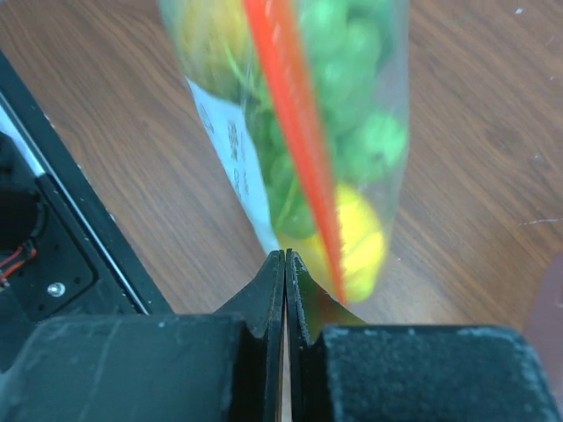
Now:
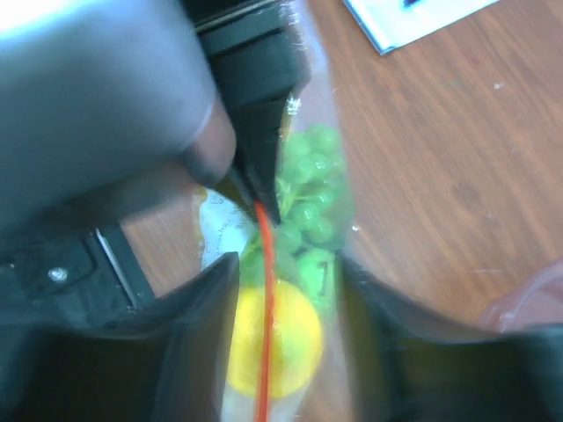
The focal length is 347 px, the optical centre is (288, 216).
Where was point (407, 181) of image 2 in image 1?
[431, 132]
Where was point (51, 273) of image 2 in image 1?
[51, 289]
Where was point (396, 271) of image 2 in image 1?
[435, 235]
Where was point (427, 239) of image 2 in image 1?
[465, 194]
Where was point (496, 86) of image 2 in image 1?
[518, 10]
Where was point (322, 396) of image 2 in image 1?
hidden
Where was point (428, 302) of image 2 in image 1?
[479, 266]
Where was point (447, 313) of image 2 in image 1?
[504, 276]
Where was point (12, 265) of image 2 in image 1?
[8, 284]
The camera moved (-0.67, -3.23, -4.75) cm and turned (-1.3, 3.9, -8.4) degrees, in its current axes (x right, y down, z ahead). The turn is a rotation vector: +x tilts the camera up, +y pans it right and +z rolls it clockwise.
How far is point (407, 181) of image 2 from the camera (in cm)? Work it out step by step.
Match in image 1: (431, 132)
Lens distortion: small
Corrected for the turn = (431, 132) rotated by (1.3, -3.9, 8.4) degrees = (416, 146)
Shift in y = 146 - 181 = -35 px
Pixels from centre = 146 - 216 = -70 px
Depth = (focal length * move down - pixels from centre * move ahead) / shift = (347 * (-3.23) - (-70) * (-4.75)) / (-35) = (-1120.81 - 332.5) / (-35) = -1453.31 / (-35) = 41.5 cm
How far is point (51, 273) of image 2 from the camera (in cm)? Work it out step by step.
Match in image 1: (51, 289)
Lens distortion: small
Corrected for the turn = (51, 289) rotated by (1.3, -3.9, 8.4) degrees = (7, 246)
Shift in x = 7 - 51 = -44 px
Pixels from centre = 7 - 288 = -281 px
Depth = (focal length * move right - pixels from centre * move ahead) / shift = (347 * (-0.67) - (-281) * (-4.75)) / (-44) = (-232.49 - 1334.75) / (-44) = -1567.24 / (-44) = 35.6 cm
